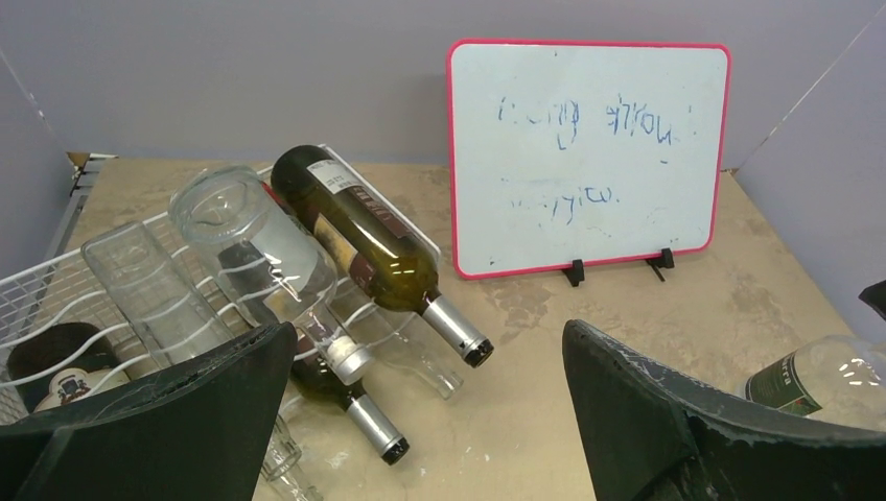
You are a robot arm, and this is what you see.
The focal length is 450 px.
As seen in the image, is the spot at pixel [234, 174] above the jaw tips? Yes.
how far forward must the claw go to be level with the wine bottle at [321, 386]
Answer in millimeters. Around 120mm.
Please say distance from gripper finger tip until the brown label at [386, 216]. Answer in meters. Around 0.299m.
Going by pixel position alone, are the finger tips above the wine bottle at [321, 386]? Yes.
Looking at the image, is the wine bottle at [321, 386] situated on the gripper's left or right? Left.
